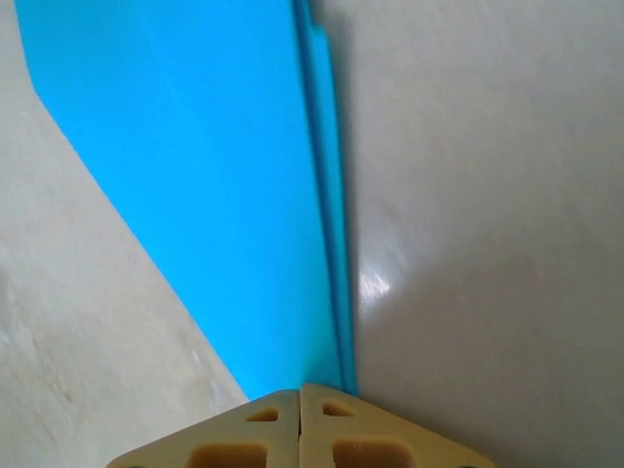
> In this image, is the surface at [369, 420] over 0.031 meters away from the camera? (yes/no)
Yes
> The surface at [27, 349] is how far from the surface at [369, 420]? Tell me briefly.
The surface at [27, 349] lies at a distance from the surface at [369, 420] of about 17.5 centimeters.
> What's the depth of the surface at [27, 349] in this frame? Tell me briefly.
In camera coordinates, the surface at [27, 349] has a depth of 19.8 centimeters.
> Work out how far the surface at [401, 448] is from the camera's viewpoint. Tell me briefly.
Measured from the camera, the surface at [401, 448] is 7.1 centimeters away.
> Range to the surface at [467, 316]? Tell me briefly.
The surface at [467, 316] has a depth from the camera of 6.9 centimeters.
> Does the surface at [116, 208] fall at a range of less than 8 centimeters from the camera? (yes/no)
No
